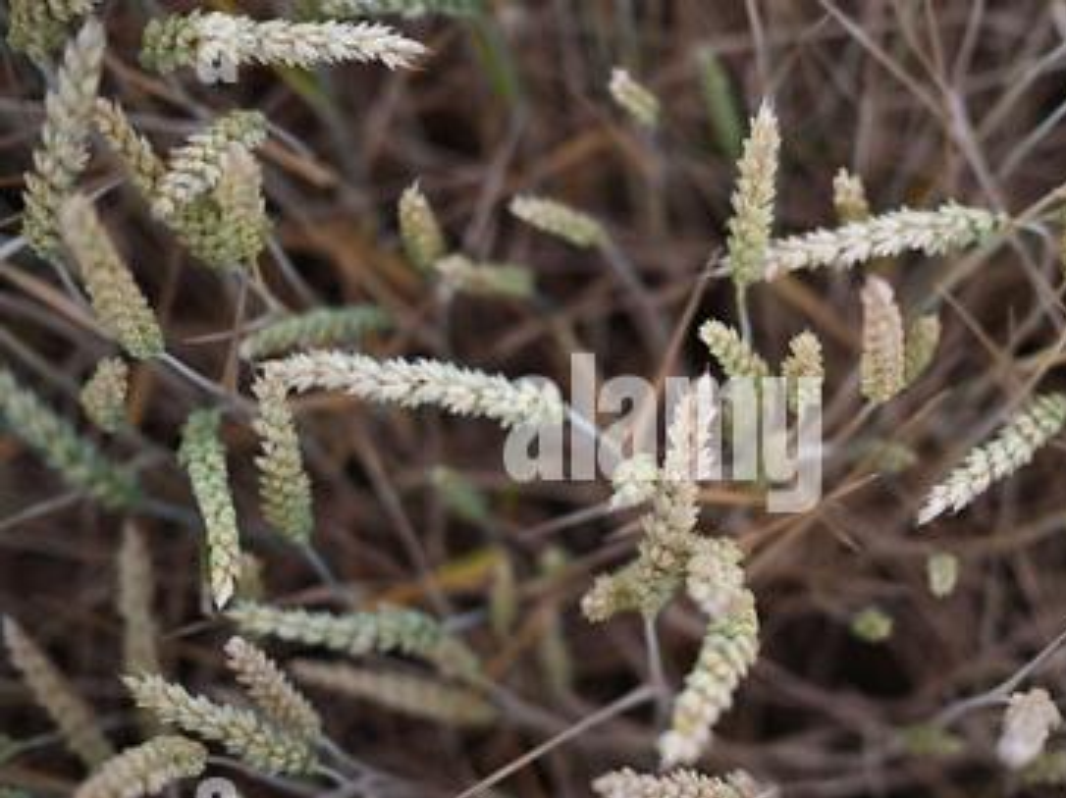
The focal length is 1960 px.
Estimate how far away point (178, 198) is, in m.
0.563
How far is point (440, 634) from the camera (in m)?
0.692
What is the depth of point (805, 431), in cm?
63.9
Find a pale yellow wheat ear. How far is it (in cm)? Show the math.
Location: (422, 387)
Edge pixels: (269, 363), (563, 410)
Apparent size = √((563 - 269)² + (410 - 363)²) = 298 px
Actual size ≈ 8.5 cm
Distance from the camera = focal length · actual size / apparent size = 1960 · 8.5 / 298 = 55.9 cm
